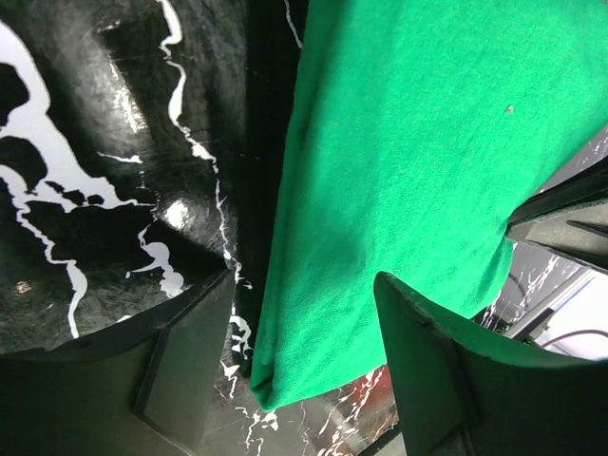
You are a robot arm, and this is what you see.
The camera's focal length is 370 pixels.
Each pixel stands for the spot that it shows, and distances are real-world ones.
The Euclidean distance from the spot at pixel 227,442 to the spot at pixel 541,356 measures 20.4 centimeters.
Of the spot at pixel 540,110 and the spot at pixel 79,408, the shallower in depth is the spot at pixel 79,408.
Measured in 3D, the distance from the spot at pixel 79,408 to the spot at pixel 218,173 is 8.4 centimeters.
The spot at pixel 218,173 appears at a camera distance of 12.6 centimeters.
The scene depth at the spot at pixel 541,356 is 6.9 centimeters.
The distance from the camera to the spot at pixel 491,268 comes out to 23.8 centimeters.
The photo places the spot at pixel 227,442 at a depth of 22.0 centimeters.
